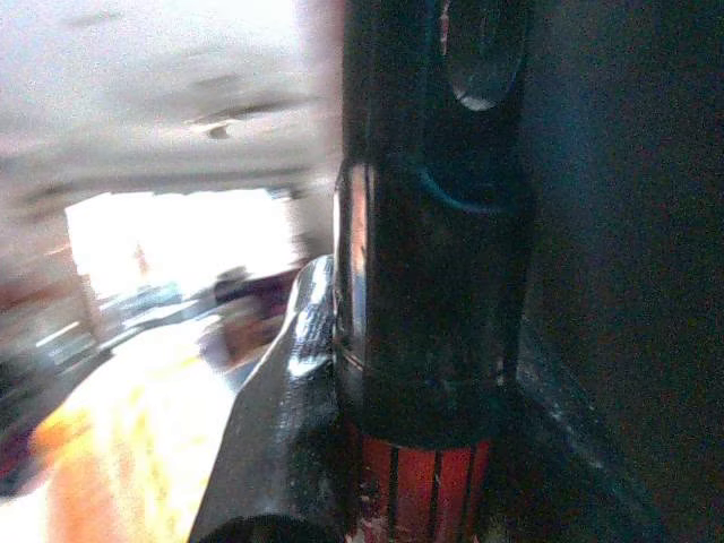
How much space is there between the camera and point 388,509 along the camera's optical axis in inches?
2.44

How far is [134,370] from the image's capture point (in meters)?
0.85

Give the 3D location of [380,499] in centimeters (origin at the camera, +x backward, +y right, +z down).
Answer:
(-6.2, 0.2, 3.1)

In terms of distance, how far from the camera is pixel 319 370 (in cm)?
6.3

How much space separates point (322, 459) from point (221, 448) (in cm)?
1.3

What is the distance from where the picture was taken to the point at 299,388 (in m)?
0.06

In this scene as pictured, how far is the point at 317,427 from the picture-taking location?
0.06m

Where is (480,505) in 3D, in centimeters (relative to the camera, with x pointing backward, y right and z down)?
(-6.2, 1.6, 3.2)

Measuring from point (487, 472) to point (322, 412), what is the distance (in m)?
0.02

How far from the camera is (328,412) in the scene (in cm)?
6.0

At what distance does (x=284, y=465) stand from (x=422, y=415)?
1.7 centimetres

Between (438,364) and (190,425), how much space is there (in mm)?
992

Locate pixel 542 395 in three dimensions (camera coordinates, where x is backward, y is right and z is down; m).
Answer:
(-0.062, 0.024, 0.017)

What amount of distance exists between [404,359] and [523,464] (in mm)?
20

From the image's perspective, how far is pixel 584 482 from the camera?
0.175 ft

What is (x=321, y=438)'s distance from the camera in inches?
2.24

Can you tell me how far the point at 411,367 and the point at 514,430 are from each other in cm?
1.7

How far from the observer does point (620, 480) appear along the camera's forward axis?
5.4cm
